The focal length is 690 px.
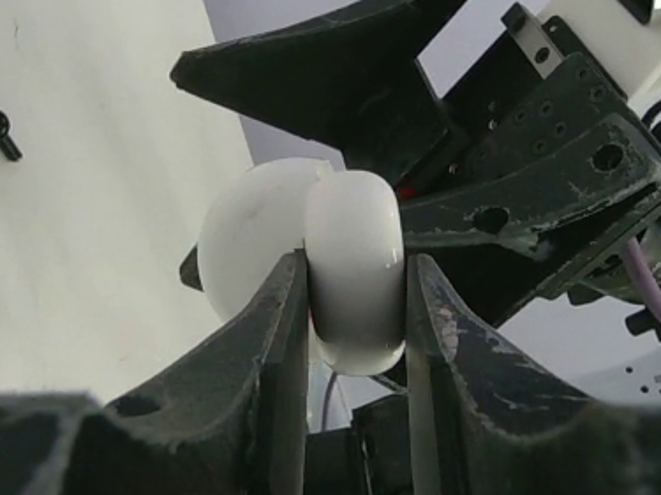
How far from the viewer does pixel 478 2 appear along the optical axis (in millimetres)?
711

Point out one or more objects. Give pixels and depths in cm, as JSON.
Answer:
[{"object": "white charging case", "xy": [272, 240], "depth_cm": 16.1}]

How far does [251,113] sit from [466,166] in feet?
0.272

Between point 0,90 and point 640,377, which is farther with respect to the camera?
point 640,377

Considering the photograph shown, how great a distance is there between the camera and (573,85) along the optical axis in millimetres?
198

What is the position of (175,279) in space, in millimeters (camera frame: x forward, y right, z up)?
(476, -104, -20)

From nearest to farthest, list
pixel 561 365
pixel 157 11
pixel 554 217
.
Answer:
pixel 554 217 → pixel 157 11 → pixel 561 365

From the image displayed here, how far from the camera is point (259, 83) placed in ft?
0.817

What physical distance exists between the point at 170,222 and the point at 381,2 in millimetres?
286

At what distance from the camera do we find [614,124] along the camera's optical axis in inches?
6.76

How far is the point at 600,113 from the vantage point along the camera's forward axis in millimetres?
189

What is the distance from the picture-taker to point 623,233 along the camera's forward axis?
6.91 inches

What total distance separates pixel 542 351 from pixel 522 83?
68.2 cm

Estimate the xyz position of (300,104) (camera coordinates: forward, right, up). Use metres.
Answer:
(0.261, -0.011, 0.055)

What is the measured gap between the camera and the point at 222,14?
74.3 cm

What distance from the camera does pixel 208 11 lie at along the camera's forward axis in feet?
2.435

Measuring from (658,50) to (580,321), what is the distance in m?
0.693

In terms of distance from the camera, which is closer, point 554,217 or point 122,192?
point 554,217
